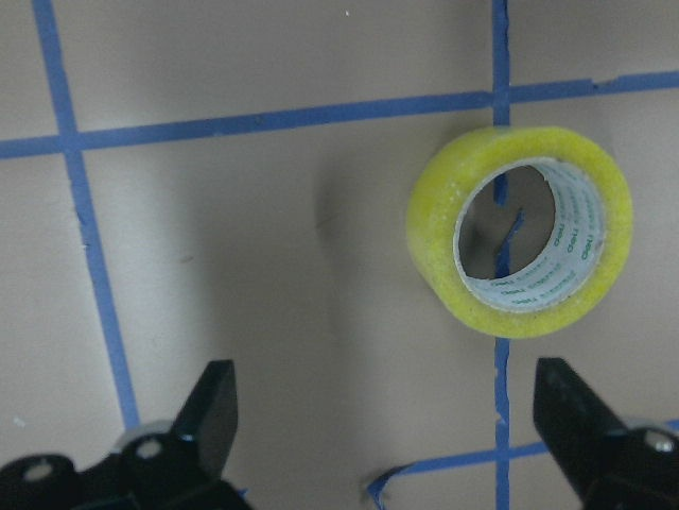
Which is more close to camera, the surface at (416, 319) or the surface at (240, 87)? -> surface at (240, 87)
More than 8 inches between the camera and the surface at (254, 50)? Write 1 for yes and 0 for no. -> 1
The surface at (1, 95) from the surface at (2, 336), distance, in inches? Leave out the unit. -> 5.3
